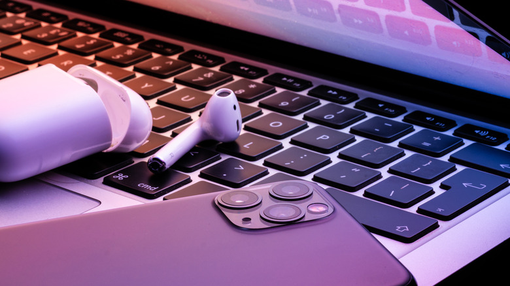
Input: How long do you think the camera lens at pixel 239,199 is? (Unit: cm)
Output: 1.3 cm.
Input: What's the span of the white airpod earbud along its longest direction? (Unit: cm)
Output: 3.9 cm.
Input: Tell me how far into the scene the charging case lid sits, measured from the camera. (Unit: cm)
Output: 38.0 cm.
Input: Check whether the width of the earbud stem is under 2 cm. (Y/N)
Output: Y.
